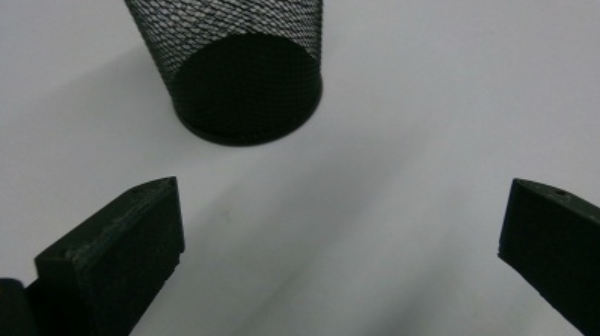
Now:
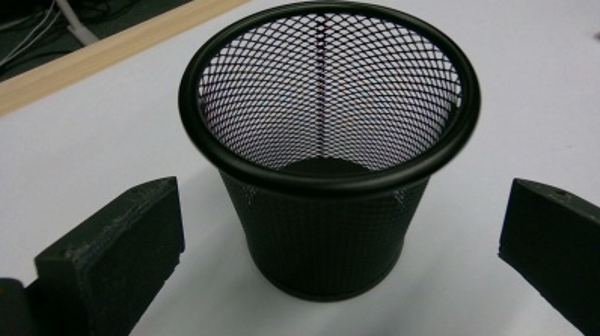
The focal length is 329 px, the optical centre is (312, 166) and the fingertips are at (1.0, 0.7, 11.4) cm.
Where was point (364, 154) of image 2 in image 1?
[290, 28]
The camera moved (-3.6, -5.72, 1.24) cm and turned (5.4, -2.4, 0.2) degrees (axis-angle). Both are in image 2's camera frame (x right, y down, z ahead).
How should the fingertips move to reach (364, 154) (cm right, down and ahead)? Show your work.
Match in image 1: (290, 28)
Lens distortion: small
Without the rotation = (290, 28) rotated by (-5.4, 2.4, -0.2) degrees = (304, 63)
Parallax in y = 63 - 154 = -91 px
Pixels from centre = 63 - 166 = -103 px
Depth = (focal length * move down - pixels from centre * move ahead) / parallax = (329 * (-5.72) - (-103) * 1.24) / (-91) = (-1881.88 - (-127.72)) / (-91) = -1754.16 / (-91) = 19.3 cm
Right of the camera = (x - centre x) * depth / focal length = (364 - 312) * 19.3 / 329 = 3.1 cm
Down from the camera = (y - centre y) * depth / focal length = (154 - 166) * 19.3 / 329 = -0.7 cm
From the fingertips = (right, down, depth) - fingertips = (3.1, -0.7, 19.3) - (1.0, 0.7, 11.4) = (2.1, -1.4, 7.9) cm
Between the fingers? no
